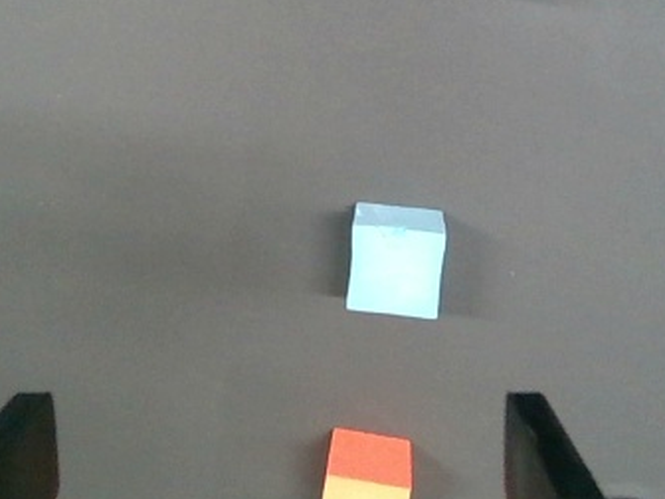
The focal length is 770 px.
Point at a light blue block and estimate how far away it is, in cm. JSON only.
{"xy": [396, 240], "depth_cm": 50.0}
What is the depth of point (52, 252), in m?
0.593
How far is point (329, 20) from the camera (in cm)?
53.9
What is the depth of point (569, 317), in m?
0.564
